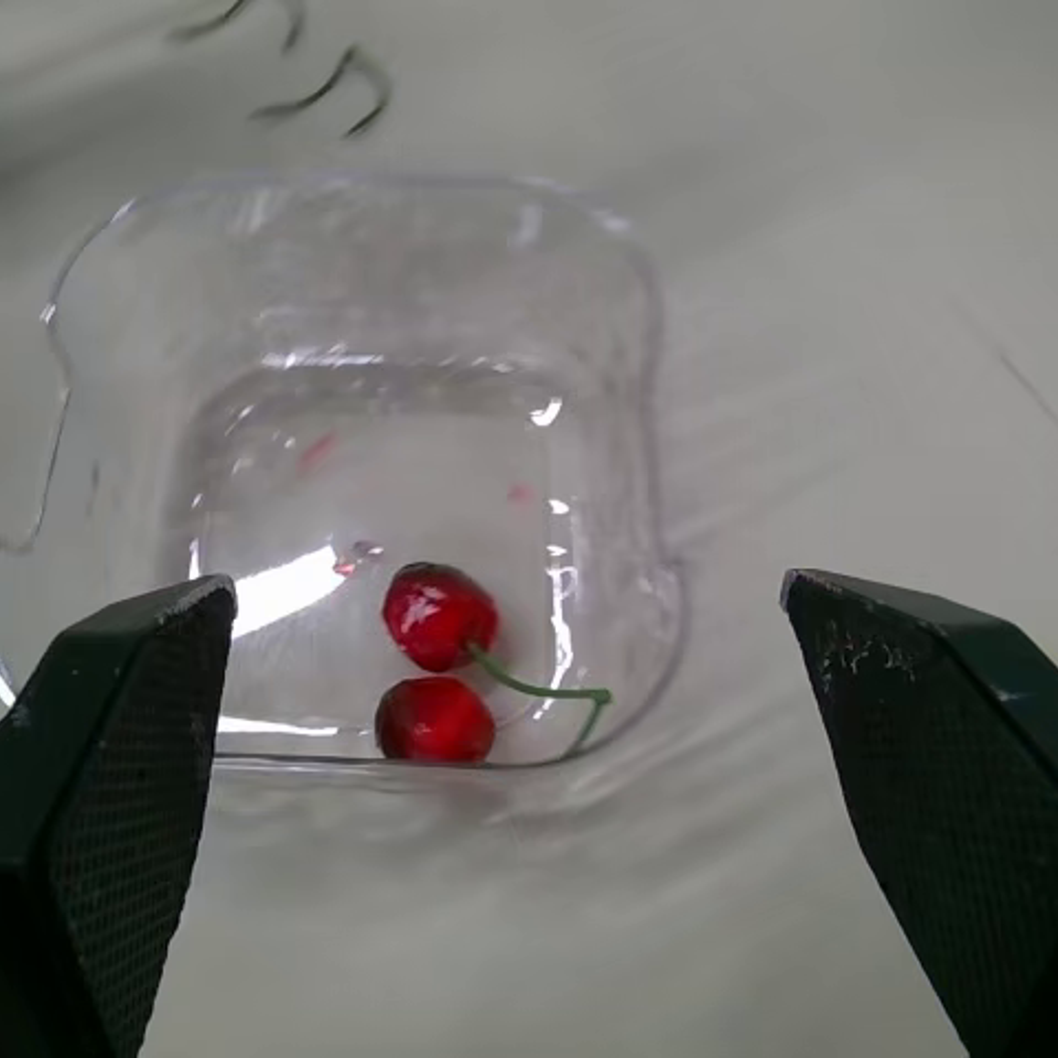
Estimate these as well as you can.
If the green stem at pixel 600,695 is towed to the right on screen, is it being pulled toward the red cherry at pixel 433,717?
no
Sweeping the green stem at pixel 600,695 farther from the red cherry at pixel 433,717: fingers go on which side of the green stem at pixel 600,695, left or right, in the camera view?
left
